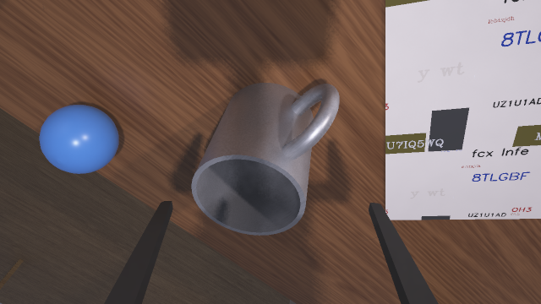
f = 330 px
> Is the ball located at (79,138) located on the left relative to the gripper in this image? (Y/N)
Y.
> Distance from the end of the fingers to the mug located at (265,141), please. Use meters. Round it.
Around 0.06 m.
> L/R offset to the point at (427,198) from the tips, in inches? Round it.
5 in to the right.
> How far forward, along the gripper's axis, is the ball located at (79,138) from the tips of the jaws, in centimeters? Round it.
Around 11 cm.
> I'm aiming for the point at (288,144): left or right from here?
Right.
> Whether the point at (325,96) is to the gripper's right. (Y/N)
Y.
